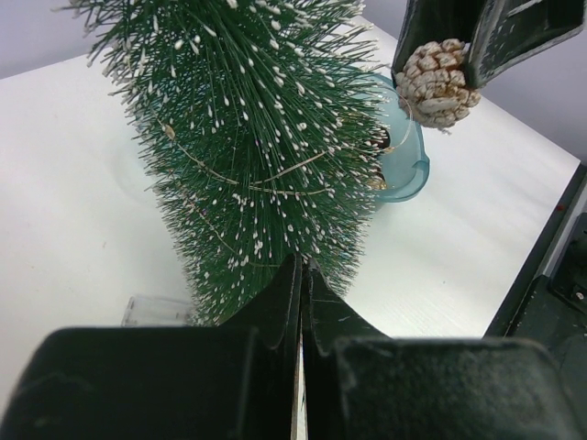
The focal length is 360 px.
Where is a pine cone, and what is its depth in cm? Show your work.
Pixel: (431, 80)
Edges: (423, 45), (449, 126)
Span in pixels = √((449 - 423)² + (126 - 45)²) = 85 px
Real span ≈ 4.3 cm
Depth = focal length · real span / span in pixels = 360 · 4.3 / 85 = 18.2 cm
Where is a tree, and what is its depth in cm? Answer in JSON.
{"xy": [251, 101], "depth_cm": 13.3}
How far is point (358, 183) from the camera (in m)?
0.161
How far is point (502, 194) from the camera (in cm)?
58.5
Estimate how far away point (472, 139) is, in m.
0.651
